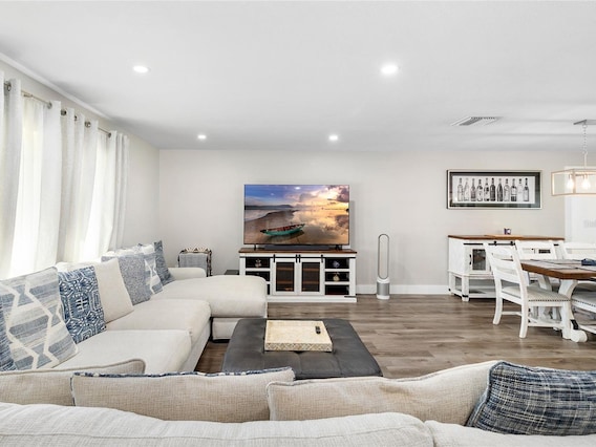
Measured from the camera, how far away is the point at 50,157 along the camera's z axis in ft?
8.79

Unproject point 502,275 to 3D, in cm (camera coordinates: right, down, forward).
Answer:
(240, 61, 417)

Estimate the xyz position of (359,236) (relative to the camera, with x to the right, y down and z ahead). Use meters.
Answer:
(1.03, 0.22, 5.85)

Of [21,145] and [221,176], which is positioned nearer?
[21,145]

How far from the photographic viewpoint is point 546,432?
32.6 inches

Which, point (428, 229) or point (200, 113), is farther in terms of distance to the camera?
point (428, 229)

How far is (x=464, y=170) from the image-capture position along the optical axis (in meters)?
5.90

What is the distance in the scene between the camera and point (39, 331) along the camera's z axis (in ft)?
5.74

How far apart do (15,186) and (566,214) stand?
7410 mm

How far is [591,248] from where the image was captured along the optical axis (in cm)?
484

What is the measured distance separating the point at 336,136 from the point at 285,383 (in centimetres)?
423

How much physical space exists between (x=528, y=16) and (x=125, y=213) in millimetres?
4283

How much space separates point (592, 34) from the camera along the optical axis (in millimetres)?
2069

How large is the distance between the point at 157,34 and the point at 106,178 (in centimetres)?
225

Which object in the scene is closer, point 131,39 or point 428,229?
point 131,39

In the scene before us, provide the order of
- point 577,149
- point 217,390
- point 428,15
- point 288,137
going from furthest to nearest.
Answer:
point 577,149 > point 288,137 > point 428,15 > point 217,390

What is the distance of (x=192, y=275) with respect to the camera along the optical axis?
4.33m

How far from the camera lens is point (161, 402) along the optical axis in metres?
0.84

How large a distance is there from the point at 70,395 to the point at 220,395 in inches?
16.4

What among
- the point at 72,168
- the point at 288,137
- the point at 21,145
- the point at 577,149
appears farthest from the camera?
the point at 577,149

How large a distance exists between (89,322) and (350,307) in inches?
136

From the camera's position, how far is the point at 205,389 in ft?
2.84

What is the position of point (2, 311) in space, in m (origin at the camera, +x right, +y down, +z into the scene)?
(-1.38, 0.41, 1.56)
